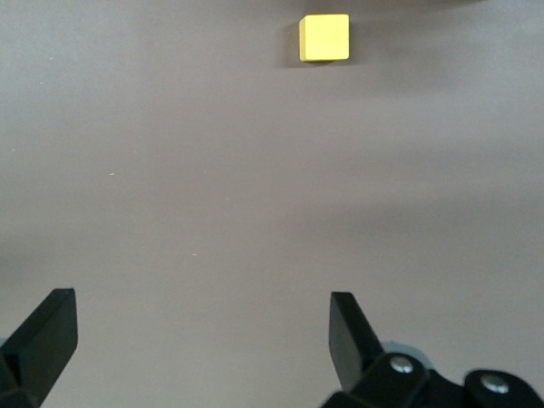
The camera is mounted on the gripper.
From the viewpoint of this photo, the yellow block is 483 mm away.
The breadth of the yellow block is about 54 mm.
